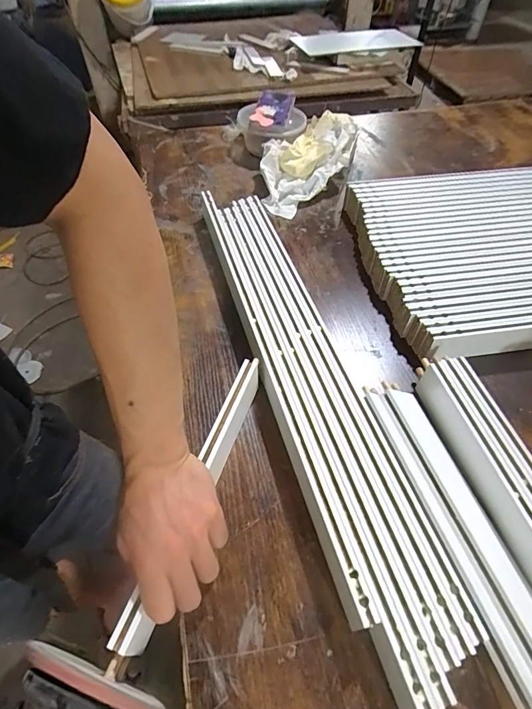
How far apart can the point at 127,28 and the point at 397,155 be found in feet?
6.56

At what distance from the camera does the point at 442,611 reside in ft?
1.04

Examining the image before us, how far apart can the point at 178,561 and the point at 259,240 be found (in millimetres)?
459

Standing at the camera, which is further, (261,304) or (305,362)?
(261,304)

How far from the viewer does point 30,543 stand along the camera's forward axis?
0.50 metres

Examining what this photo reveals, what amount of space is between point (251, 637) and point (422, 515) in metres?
0.19

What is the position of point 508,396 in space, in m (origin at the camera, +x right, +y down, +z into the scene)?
(0.309, 0.053, 0.496)

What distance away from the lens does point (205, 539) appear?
0.33 meters

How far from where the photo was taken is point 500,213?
0.66m

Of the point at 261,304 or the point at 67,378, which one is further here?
the point at 67,378

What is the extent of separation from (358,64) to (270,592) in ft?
5.83

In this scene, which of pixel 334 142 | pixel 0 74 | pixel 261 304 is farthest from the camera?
pixel 334 142

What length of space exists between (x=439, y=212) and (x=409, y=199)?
0.05 m

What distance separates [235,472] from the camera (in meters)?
0.43

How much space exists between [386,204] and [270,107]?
0.34 metres

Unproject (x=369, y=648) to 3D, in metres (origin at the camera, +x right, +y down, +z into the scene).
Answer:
(0.089, 0.254, 0.337)

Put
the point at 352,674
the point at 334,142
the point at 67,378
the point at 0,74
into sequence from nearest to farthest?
the point at 0,74
the point at 352,674
the point at 334,142
the point at 67,378

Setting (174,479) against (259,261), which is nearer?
(174,479)

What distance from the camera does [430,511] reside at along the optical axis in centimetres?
37.0

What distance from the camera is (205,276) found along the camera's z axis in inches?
24.54

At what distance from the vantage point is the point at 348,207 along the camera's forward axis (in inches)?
27.51

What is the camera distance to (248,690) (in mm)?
319

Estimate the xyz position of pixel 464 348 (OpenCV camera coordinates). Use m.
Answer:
(0.258, -0.008, 0.507)
